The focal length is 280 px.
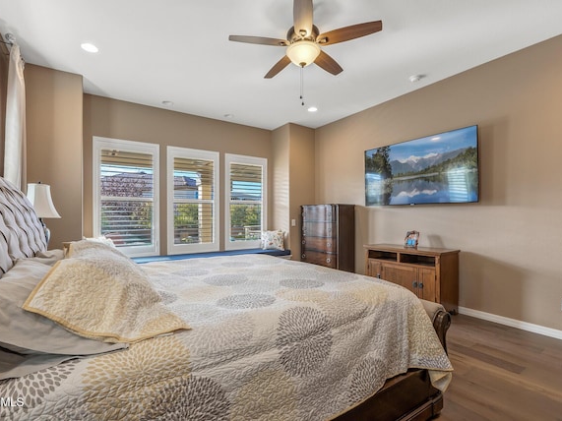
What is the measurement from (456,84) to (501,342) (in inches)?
112

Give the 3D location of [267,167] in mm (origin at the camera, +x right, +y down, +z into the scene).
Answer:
(-278, -821, 5309)

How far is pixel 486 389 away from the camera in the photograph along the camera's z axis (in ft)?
6.29

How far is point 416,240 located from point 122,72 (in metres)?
4.09

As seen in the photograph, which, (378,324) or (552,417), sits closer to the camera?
(378,324)

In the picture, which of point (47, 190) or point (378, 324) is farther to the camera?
point (47, 190)

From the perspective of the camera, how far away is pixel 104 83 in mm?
3354

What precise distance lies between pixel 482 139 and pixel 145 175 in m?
4.40

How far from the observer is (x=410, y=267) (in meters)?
3.33

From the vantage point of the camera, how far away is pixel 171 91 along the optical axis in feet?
12.0

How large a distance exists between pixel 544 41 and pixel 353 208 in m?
2.76

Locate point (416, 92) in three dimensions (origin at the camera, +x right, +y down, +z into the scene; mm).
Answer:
(1813, -1579, 3807)

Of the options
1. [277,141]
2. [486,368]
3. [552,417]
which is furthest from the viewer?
[277,141]

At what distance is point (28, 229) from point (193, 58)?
89.4 inches

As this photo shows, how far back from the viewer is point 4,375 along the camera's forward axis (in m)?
0.68

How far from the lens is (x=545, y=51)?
9.19ft

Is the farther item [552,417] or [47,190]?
[47,190]

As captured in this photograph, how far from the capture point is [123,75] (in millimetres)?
3172

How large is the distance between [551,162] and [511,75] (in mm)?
1007

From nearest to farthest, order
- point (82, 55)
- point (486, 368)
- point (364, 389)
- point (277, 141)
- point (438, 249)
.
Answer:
point (364, 389)
point (486, 368)
point (82, 55)
point (438, 249)
point (277, 141)

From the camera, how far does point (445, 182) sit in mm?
3408

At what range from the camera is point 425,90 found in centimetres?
371

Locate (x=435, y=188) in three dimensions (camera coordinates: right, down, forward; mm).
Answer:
(1890, -272, 3497)
